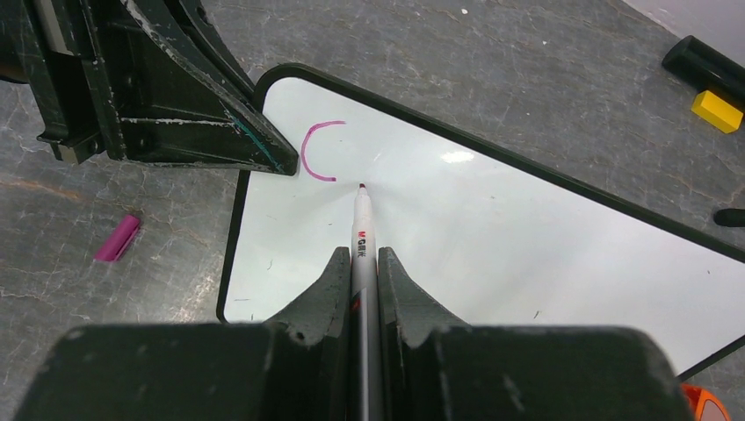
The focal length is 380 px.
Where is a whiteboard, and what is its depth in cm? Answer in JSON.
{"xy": [521, 253], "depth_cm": 20.8}
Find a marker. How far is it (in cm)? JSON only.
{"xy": [365, 396], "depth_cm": 7.9}
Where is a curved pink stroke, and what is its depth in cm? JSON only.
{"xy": [337, 122], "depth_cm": 18.1}
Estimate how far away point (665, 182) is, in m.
0.407
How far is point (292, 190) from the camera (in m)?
0.208
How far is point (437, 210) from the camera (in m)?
0.200
